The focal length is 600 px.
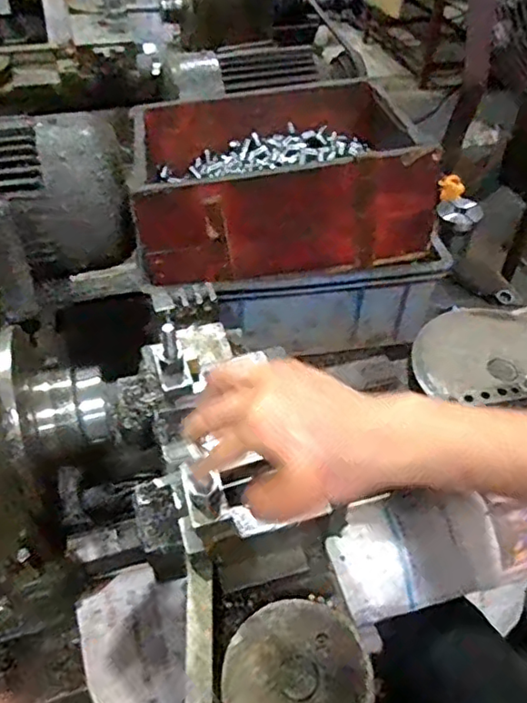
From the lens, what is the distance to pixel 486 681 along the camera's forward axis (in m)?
0.580

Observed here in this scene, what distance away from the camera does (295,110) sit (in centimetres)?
83.9

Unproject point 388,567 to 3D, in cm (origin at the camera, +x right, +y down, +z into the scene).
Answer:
(12.7, 21.8, 60.7)

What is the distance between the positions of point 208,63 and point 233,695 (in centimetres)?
88.8

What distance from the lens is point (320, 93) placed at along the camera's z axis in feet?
2.697

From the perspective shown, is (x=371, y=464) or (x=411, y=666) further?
(x=411, y=666)

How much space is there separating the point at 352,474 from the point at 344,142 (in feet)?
2.055

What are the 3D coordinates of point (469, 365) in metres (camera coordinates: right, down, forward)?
(0.221, 0.015, 0.639)

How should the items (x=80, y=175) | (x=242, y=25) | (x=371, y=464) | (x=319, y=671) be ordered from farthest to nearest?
(x=242, y=25) > (x=80, y=175) > (x=319, y=671) > (x=371, y=464)

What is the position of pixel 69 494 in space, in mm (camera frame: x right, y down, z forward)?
(-179, 132, 560)

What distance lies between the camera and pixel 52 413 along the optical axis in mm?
457

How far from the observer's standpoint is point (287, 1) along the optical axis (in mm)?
1284

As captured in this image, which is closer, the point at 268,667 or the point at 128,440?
the point at 268,667

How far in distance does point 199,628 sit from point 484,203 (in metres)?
2.497

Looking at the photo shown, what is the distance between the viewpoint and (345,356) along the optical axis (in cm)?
82.7

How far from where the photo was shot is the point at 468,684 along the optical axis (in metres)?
0.577

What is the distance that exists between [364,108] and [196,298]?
0.391 meters

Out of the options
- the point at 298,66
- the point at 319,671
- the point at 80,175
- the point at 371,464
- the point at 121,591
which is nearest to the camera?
the point at 371,464

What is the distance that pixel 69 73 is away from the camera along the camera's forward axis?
47.54 inches

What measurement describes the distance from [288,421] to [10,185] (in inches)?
19.60

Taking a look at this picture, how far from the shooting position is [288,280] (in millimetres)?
742

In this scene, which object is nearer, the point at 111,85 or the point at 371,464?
the point at 371,464

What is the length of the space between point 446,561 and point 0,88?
1.220 meters
